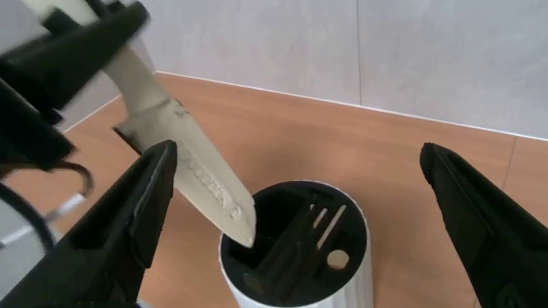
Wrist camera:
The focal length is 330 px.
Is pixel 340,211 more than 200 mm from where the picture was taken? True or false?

true

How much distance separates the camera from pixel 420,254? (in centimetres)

47.8 cm

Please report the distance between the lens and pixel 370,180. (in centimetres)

60.8 cm

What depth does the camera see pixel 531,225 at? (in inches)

3.1 in

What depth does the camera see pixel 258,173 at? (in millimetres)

687 mm

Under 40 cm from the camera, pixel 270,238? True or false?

true

